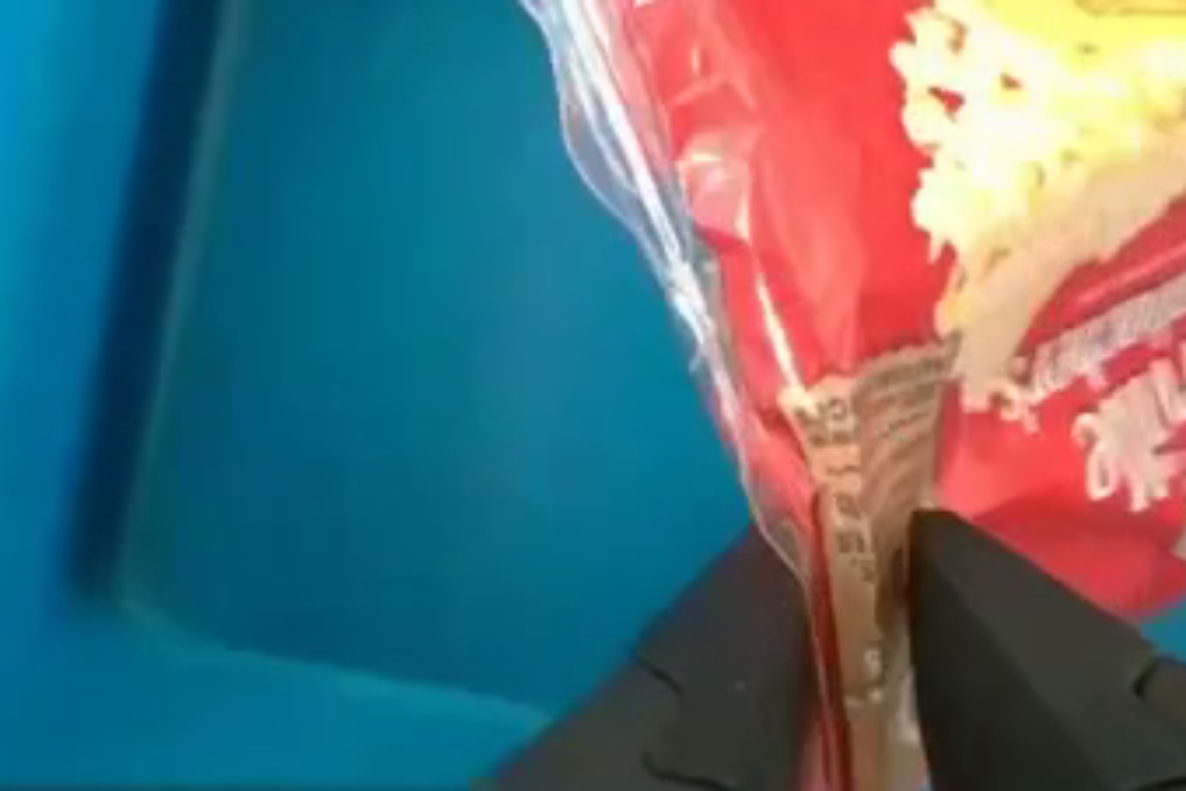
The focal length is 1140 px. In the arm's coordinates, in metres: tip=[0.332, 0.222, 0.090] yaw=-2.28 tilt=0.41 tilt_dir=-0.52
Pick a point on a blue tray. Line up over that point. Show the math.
Blue tray: pixel (271, 477)
Where the gripper would land: (862, 550)
Gap right in the picture ≈ -0.114 m
Gap up in the picture ≈ 0.002 m
Picture right, in the arm's axes = (cos(yaw), sin(yaw)) = (cos(-2.28), sin(-2.28)) = (-0.651, -0.759)
Picture up, in the arm's axes = (-sin(yaw), cos(yaw)) = (0.759, -0.651)
Move = gap right × picture right + gap up × picture up = -0.114 × (-0.651, -0.759) + 0.002 × (0.759, -0.651) = (0.076, 0.085) m
Goal = tip + move = (0.332, 0.222) + (0.076, 0.085) = (0.408, 0.307) m
Length of the move = √(0.076² + 0.085²) = 0.114 m
Lined up already (within 0.02 m)? 0.114 ≥ 0.02, so no
